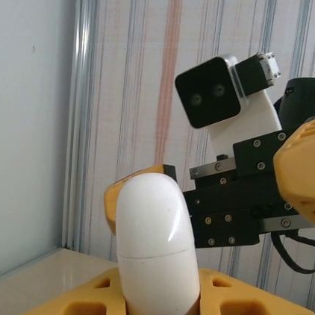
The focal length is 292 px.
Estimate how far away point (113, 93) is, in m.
0.80
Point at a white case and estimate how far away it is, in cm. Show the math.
Position in the image: (155, 254)
Edges: (118, 263), (195, 252)
Span in the image = sqrt((195 - 118)^2 + (263 - 252)^2) = 78 px
Physical span: about 1.9 cm
Distance = focal length * physical span / span in the image = 292 * 1.9 / 78 = 7.1 cm
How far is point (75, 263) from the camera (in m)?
0.73
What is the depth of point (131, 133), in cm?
78.9
